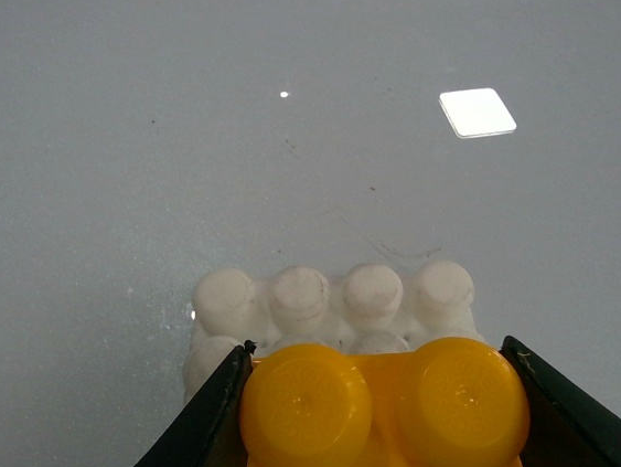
Question: From this vantage point, how far off is the worktop seen at (301, 141)? Reply in plain English.
Answer: The worktop seen at (301, 141) lies at roughly 11.0 inches from the camera.

Question: Hey, which is nearer the camera, point (140, 364) or point (211, 404)? Reply in plain English.
Answer: From the camera's viewpoint, the closer of point (140, 364) and point (211, 404) is point (211, 404).

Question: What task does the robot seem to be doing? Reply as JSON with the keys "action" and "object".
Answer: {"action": "holding a block over or on another studded block, perhaps to stack or unstack it", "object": "toy building block"}

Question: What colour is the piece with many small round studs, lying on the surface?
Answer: white or off-white

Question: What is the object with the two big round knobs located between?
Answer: the two black gripper fingers

Question: How far apart are point (4, 413) and the worktop seen at (301, 141) in real space, point to point? Reply in plain English.
Answer: The distance of point (4, 413) from the worktop seen at (301, 141) is about 8.0 inches.

